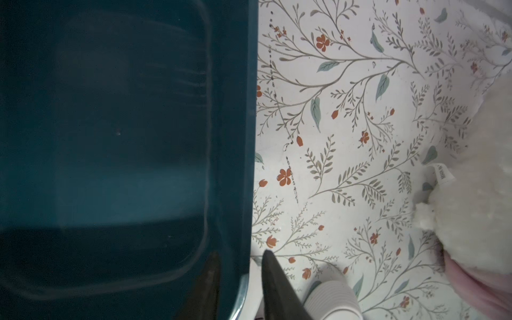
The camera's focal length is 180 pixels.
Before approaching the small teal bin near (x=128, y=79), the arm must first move 82mm left and 78mm up.
